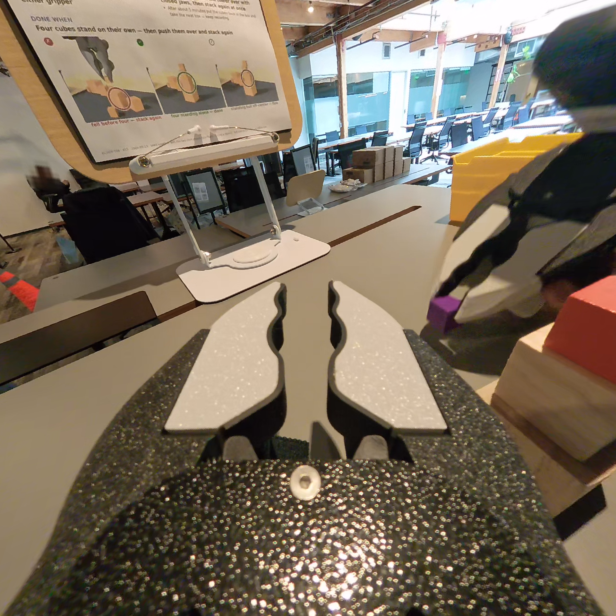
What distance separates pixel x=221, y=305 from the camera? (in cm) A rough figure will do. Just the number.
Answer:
33
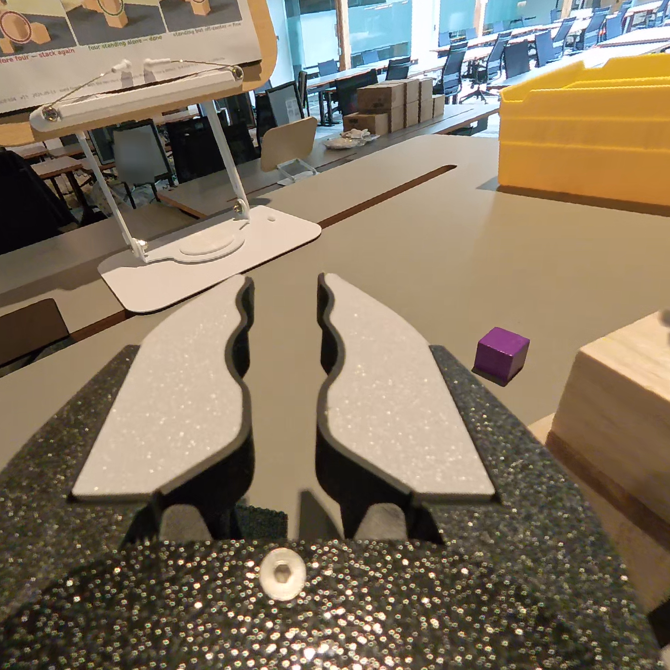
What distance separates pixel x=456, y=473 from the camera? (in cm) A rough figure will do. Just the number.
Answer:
7
